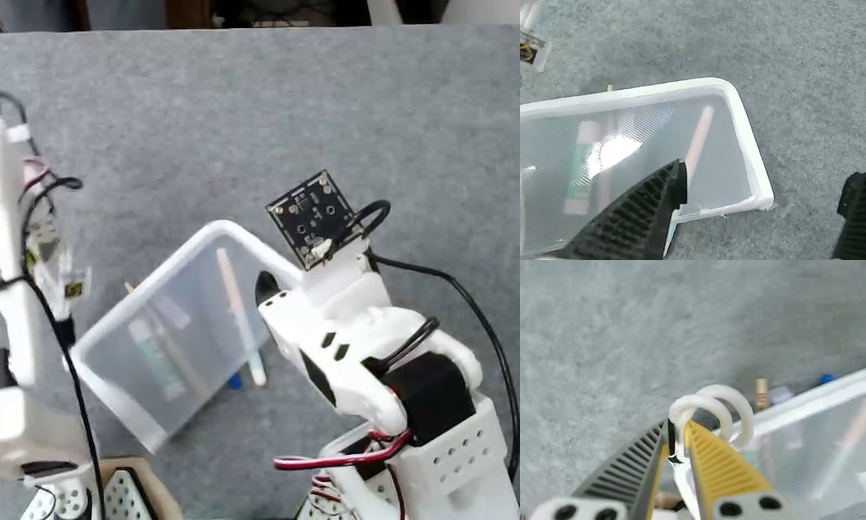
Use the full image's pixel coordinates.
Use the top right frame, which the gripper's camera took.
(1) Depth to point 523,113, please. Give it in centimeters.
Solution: 18.3 centimeters
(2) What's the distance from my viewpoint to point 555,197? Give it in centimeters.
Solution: 17.9 centimeters
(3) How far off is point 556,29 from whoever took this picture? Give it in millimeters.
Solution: 331 millimeters
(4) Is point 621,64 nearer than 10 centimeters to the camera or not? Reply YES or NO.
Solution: NO
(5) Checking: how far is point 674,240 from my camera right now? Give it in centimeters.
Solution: 26.4 centimeters
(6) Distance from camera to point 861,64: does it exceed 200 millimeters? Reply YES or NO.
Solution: YES
